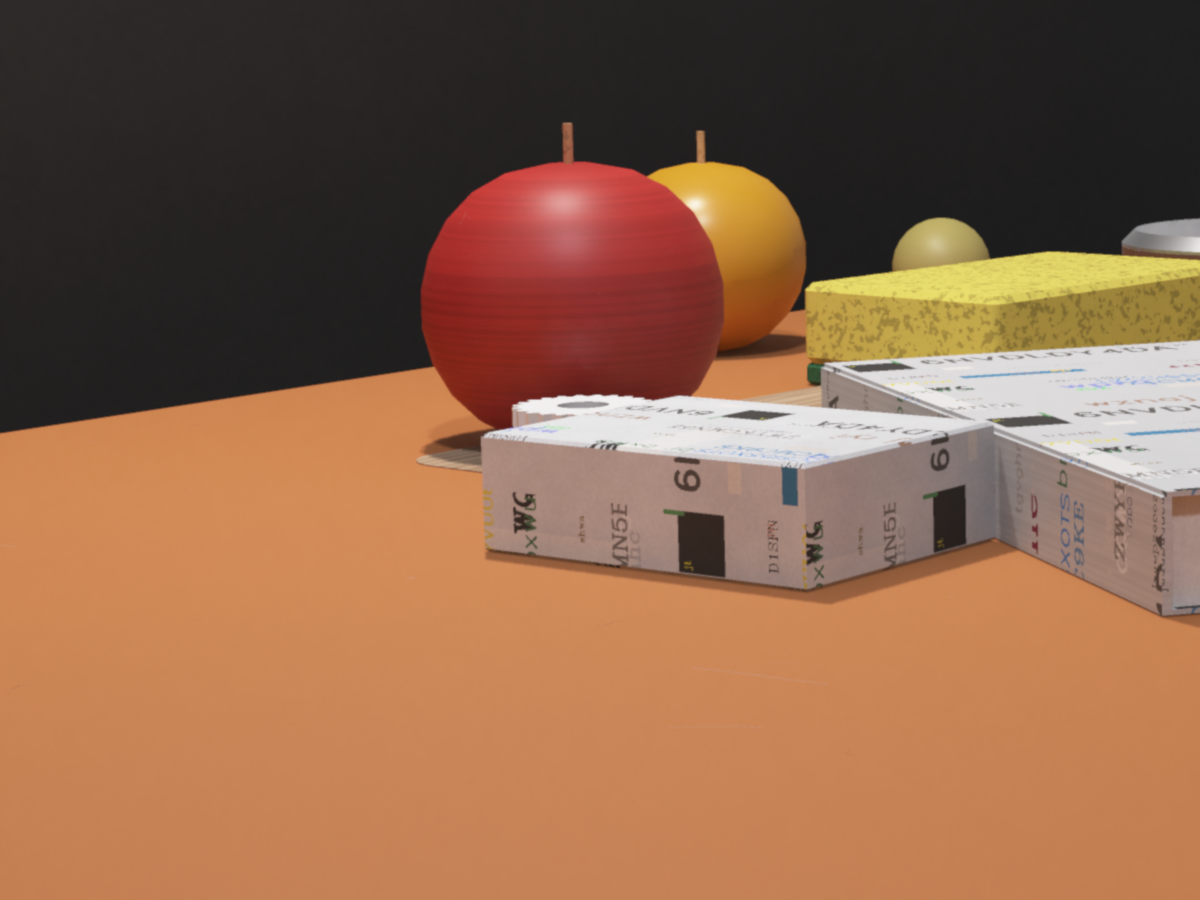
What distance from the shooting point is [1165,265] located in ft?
3.16

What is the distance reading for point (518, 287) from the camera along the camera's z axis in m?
0.81

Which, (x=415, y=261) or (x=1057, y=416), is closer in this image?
(x=1057, y=416)

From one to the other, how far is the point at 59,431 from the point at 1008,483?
0.32 metres

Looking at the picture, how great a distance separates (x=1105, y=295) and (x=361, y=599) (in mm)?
341

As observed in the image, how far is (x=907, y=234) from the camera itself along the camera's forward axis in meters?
1.11

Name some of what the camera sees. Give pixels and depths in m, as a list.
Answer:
- sponge (1002, 308): 0.892 m

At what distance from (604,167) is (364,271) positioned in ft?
1.32

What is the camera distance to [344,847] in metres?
0.47

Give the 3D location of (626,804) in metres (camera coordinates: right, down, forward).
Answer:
(0.004, 0.053, 0.487)

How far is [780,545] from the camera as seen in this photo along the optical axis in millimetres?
644

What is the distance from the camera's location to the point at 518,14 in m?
1.27

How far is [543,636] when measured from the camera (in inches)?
23.96

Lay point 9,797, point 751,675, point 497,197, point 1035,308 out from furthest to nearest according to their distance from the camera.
1. point 1035,308
2. point 497,197
3. point 751,675
4. point 9,797

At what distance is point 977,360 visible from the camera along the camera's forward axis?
80.4 centimetres

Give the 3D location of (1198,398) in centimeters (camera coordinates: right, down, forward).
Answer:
(13.3, -1.1, 72.6)

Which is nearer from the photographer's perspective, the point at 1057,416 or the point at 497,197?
the point at 1057,416

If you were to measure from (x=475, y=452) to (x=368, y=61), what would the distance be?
1.352ft
